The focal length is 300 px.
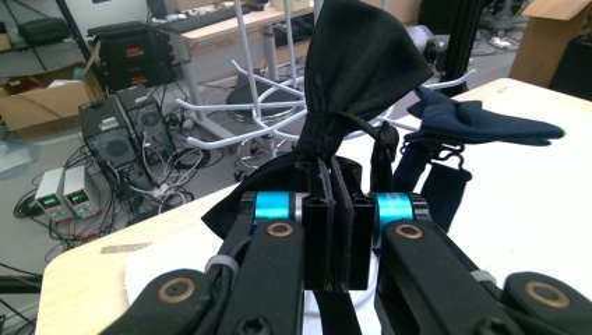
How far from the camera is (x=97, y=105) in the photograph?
144.8 cm

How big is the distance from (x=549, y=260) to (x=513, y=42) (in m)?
3.240

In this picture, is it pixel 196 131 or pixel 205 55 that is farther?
pixel 196 131

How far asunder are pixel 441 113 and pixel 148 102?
158.3cm

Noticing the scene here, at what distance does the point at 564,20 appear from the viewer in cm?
170.2

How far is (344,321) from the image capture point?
8.2 centimetres

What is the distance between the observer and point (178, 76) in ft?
8.407

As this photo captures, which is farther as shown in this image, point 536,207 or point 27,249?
point 27,249

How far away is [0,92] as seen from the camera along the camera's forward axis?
1.863 meters

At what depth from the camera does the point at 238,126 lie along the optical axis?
1853 mm

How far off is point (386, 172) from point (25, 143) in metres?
2.608

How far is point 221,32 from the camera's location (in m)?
1.257

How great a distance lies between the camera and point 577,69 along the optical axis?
5.722ft

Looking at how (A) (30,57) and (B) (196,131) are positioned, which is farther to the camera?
(A) (30,57)

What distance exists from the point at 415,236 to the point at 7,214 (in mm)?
2015

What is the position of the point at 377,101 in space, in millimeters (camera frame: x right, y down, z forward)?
(26, -21, 95)

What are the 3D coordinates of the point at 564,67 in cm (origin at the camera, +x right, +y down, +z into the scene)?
(160.5, -59.6, 179.9)
